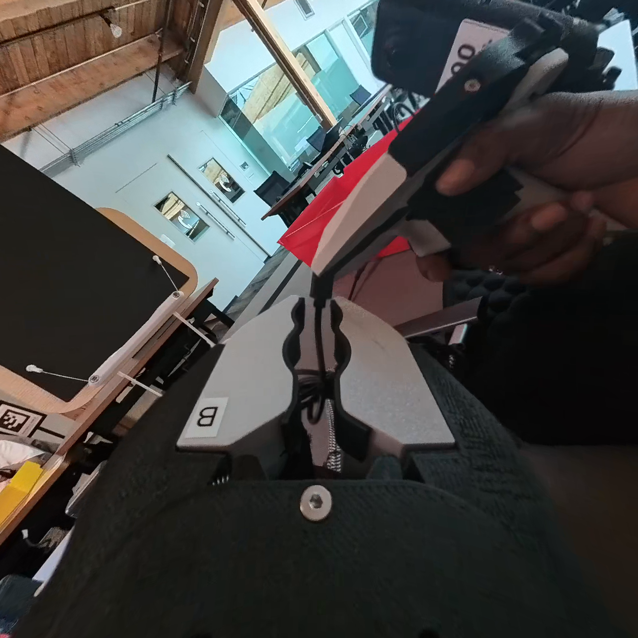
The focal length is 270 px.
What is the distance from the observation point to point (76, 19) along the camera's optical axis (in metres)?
2.935

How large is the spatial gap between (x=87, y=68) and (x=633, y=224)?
5.561m

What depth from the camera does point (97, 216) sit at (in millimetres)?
509

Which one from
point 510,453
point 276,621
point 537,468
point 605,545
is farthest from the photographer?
point 537,468

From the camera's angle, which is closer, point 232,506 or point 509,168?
point 232,506

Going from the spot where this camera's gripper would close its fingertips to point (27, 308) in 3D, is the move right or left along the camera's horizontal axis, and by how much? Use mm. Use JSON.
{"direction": "left", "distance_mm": 474}

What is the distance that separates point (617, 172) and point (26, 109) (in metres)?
5.133

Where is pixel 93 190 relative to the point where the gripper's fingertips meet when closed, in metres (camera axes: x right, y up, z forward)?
(-3.256, 1.843, 3.706)

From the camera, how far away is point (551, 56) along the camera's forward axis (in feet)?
0.360

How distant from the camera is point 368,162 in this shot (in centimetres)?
49.3

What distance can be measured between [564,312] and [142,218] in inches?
206.96

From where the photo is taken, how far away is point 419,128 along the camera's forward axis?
10.4 cm

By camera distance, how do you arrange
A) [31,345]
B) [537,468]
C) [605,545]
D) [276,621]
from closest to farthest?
[276,621] < [605,545] < [537,468] < [31,345]

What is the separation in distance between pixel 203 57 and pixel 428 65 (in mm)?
6074

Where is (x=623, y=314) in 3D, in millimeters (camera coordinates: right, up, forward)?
(148, 2, 130)

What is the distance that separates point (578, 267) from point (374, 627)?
0.170 metres

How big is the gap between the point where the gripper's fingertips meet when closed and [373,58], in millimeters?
163

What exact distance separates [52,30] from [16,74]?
613 mm

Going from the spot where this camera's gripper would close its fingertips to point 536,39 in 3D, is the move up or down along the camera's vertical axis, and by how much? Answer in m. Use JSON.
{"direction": "up", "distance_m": 0.103}

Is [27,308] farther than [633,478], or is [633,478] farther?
[27,308]

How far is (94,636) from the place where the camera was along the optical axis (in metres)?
0.036

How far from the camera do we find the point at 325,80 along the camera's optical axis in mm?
4949

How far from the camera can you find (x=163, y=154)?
4.481 metres

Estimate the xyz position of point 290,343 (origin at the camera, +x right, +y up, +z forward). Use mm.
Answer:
(-11, -10, 105)

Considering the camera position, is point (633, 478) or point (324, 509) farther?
point (633, 478)

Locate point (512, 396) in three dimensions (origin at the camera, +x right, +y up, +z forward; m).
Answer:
(0.101, -0.041, 0.139)

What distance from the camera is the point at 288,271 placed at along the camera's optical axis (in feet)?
2.381
